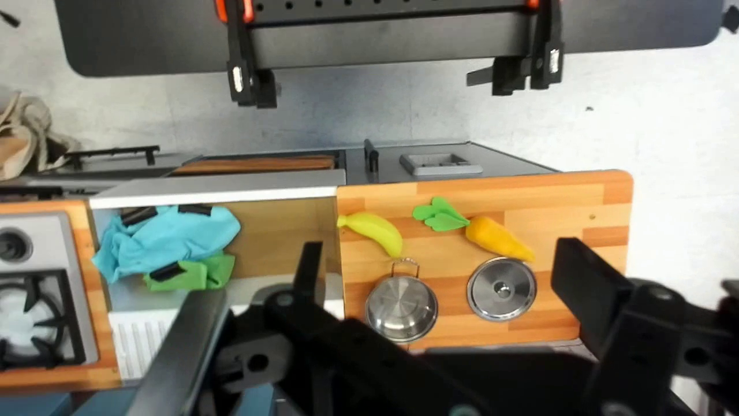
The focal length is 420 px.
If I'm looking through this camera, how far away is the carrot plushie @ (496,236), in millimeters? 549 mm
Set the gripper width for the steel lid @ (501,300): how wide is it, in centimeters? 9.6 cm
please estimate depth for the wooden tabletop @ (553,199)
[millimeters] 567 mm
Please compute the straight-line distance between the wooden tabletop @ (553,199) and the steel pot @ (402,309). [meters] 0.254 m
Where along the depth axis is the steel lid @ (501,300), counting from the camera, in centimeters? 59.8 cm
